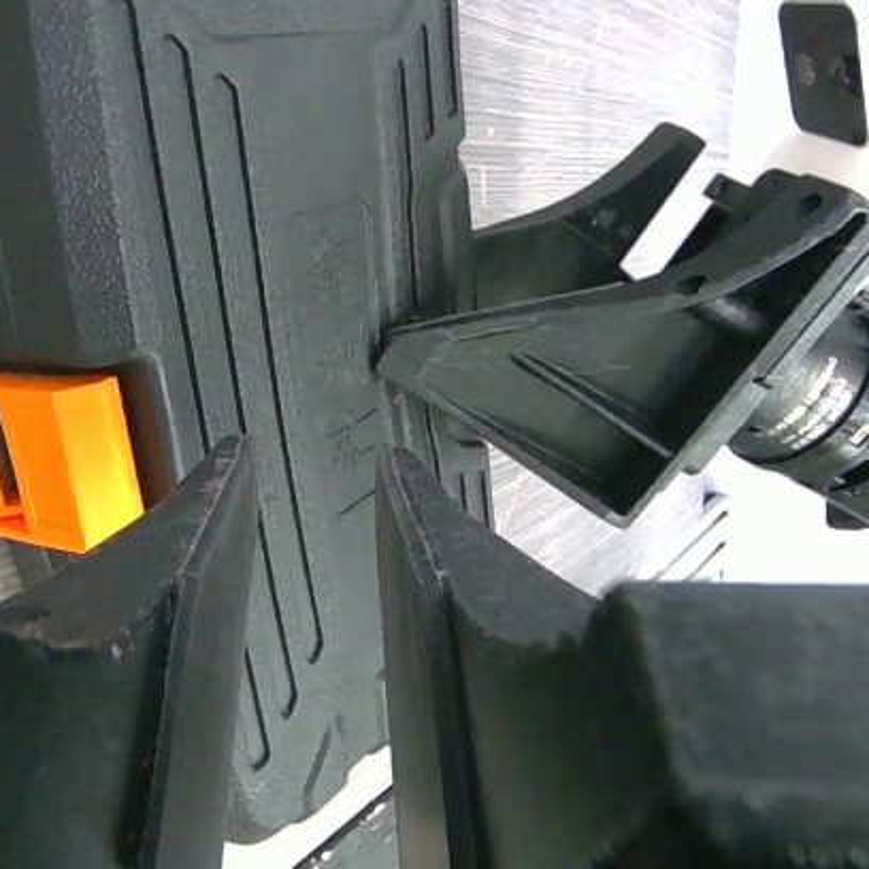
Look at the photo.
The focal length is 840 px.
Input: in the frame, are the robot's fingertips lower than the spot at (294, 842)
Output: No.
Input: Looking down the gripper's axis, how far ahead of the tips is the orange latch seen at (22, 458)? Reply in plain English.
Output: Along the tool axis, the orange latch seen at (22, 458) sits beyond the tool tip by 0.4 inches.
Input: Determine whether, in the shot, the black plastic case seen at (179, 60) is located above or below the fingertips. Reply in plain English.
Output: In the shot, the black plastic case seen at (179, 60) is above the fingertips.
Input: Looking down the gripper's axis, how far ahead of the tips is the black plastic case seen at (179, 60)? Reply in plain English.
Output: Along the tool axis, the black plastic case seen at (179, 60) sits beyond the tool tip by 2.7 inches.
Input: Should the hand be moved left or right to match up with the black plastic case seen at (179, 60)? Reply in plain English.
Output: Compared with the jaws, the black plastic case seen at (179, 60) is off to the left.
